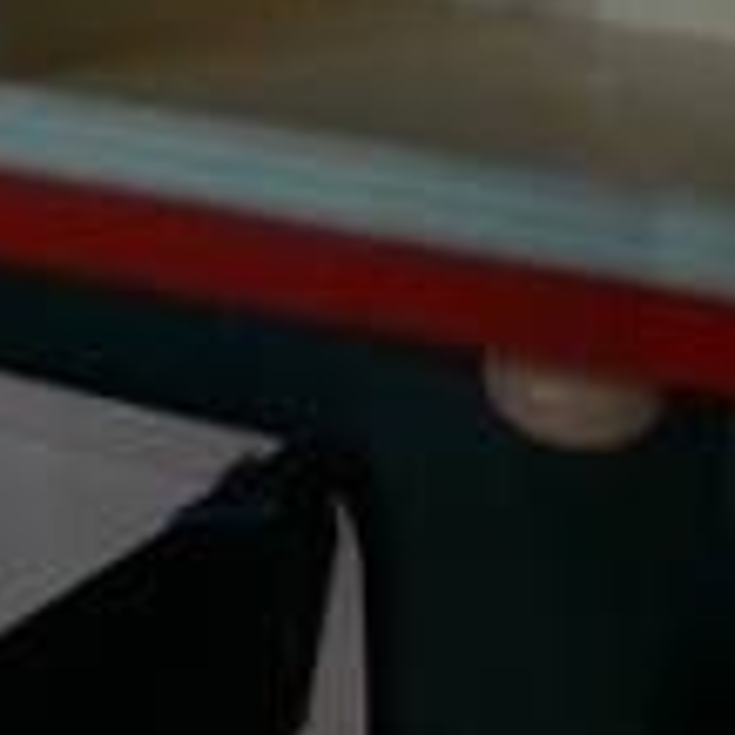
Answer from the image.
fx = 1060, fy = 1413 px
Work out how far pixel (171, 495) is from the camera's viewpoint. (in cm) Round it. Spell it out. twenty centimetres
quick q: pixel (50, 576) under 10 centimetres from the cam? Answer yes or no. no
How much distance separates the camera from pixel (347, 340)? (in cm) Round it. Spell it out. eighteen centimetres
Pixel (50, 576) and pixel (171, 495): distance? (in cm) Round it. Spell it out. three centimetres
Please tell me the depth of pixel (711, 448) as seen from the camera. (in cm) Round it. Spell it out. seventeen centimetres
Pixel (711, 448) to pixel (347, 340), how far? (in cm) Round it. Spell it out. six centimetres
